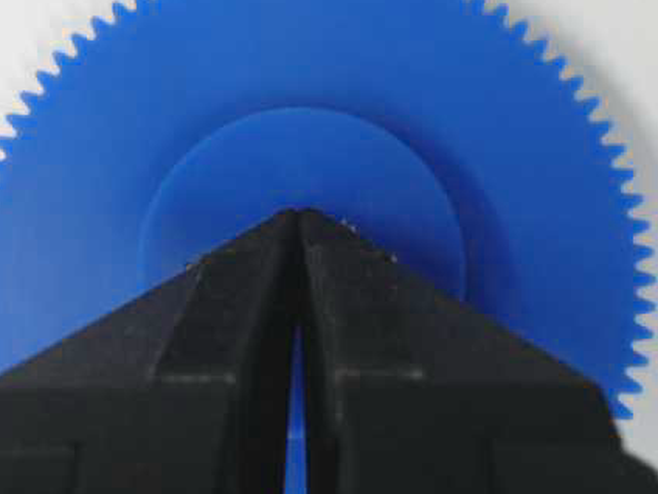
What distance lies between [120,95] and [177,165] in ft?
0.05

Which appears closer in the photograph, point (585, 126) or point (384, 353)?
point (384, 353)

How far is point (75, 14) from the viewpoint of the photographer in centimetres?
19.8

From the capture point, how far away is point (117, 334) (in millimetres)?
100

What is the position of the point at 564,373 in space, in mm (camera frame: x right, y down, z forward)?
(20, 11, 88)

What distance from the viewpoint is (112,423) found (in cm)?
7.8

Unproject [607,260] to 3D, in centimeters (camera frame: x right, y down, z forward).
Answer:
(4.8, 0.2, 17.7)

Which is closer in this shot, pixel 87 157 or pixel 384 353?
pixel 384 353

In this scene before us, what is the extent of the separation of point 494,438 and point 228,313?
0.04 meters

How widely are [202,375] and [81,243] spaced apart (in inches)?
3.79

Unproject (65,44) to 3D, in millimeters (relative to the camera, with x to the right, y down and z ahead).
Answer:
(-52, -40, 198)

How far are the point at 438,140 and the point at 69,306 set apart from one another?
0.233 ft

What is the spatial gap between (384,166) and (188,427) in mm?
102

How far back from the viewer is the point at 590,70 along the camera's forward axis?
19.0 cm

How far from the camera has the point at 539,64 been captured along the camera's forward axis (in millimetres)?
175

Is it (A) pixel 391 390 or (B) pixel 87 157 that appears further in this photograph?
(B) pixel 87 157

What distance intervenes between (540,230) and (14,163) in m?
0.09

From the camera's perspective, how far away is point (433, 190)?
17.4 centimetres

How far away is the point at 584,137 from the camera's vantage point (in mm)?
176

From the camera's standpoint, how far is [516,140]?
0.18 m

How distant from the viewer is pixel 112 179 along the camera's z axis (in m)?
0.18
